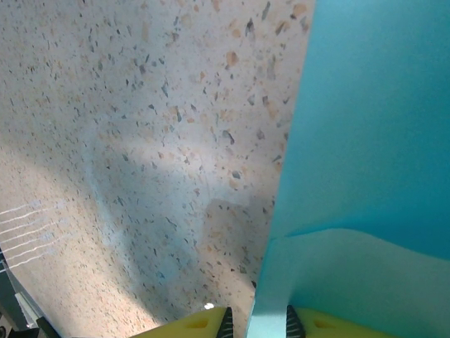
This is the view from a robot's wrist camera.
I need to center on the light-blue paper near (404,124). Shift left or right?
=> right
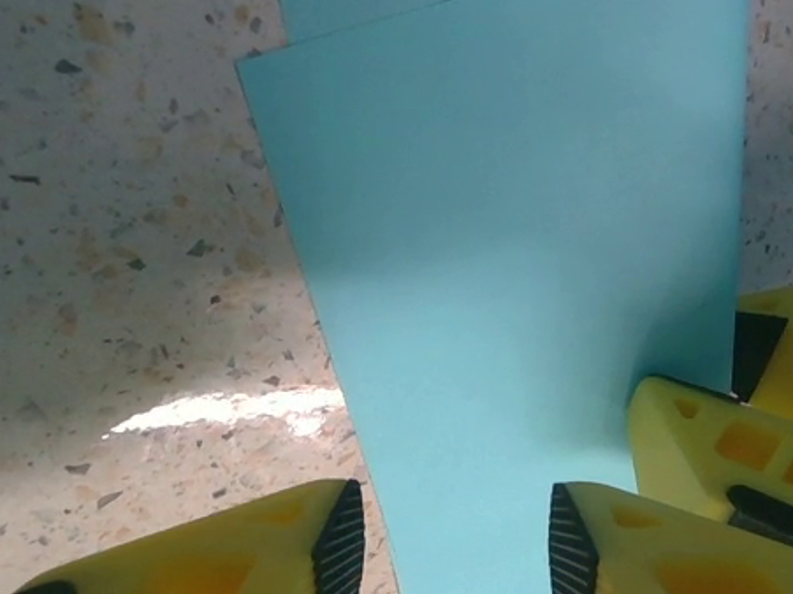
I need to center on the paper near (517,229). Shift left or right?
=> right
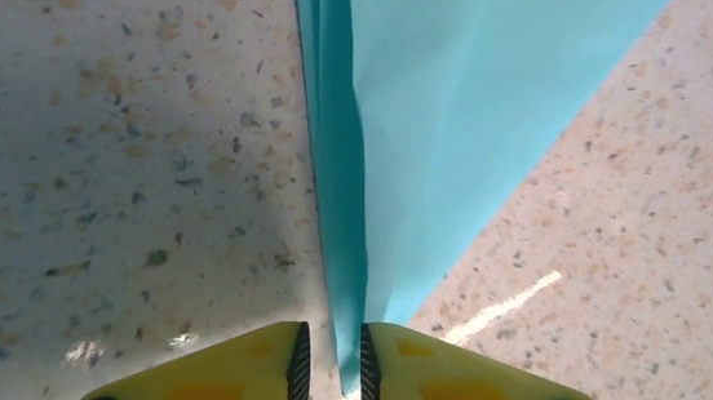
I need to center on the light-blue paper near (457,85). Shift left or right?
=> right
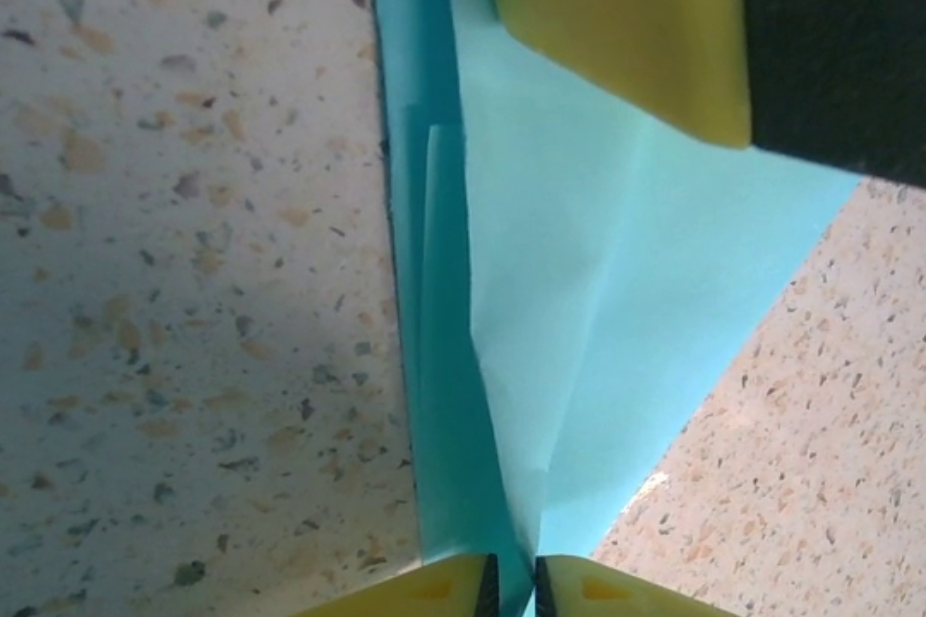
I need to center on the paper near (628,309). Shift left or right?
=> right
